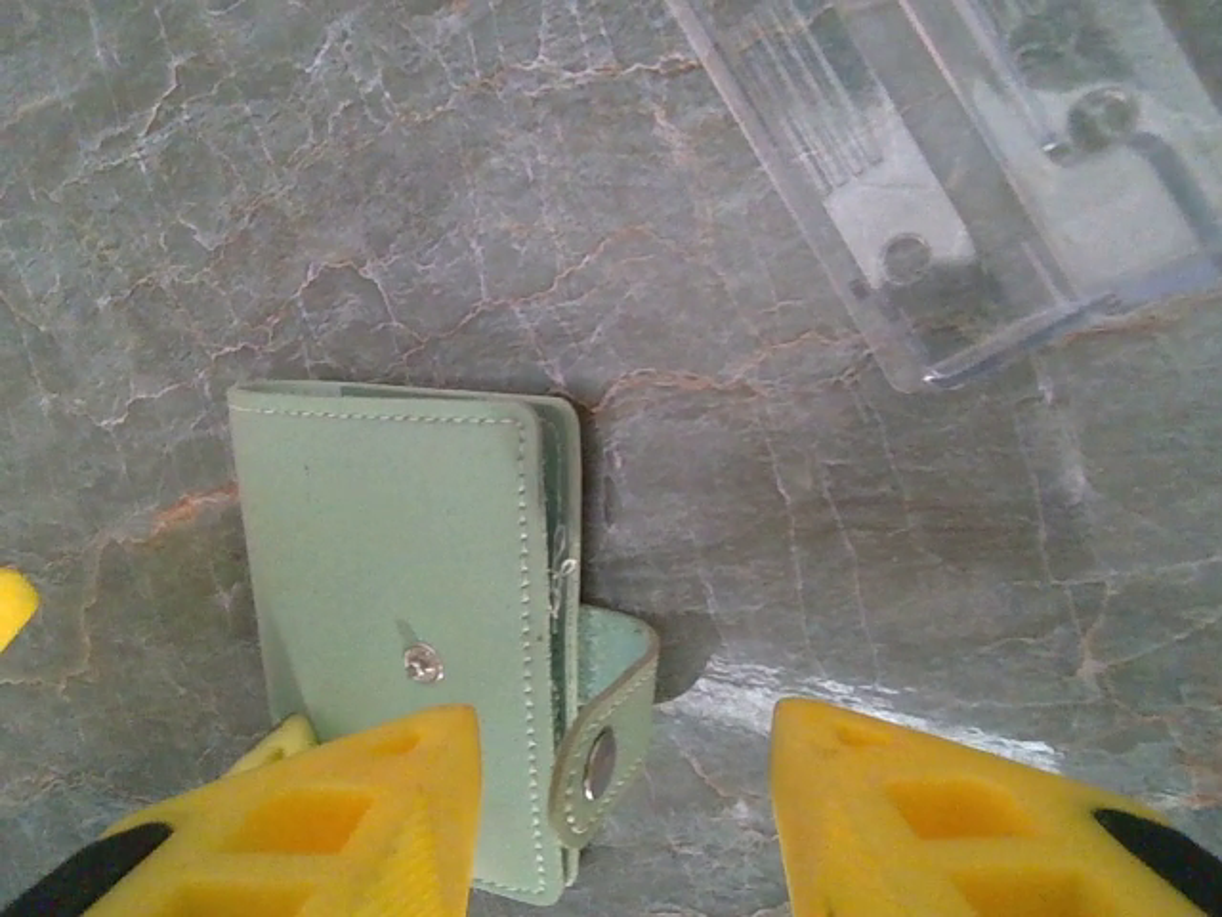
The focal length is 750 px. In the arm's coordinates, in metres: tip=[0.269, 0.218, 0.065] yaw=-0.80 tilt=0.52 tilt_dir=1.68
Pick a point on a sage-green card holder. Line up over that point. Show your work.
Sage-green card holder: pixel (392, 575)
Spot straight below the gripper: (731, 607)
Gap right in the picture ≈ -0.062 m
Gap up in the picture ≈ 0.004 m
Picture right, in the arm's axes = (cos(yaw), sin(yaw)) = (cos(-0.80), sin(-0.80)) = (0.697, -0.717)
Picture up, in the arm's axes = (-sin(yaw), cos(yaw)) = (0.717, 0.697)
Move = gap right × picture right + gap up × picture up = -0.062 × (0.697, -0.717) + 0.004 × (0.717, 0.697) = (-0.040, 0.047) m
Goal = tip + move = (0.269, 0.218) + (-0.040, 0.047) = (0.229, 0.265) m
Length of the move = √((-0.040)² + 0.047²) = 0.062 m
Lined up already (within 0.02 m)? 0.062 ≥ 0.02, so no
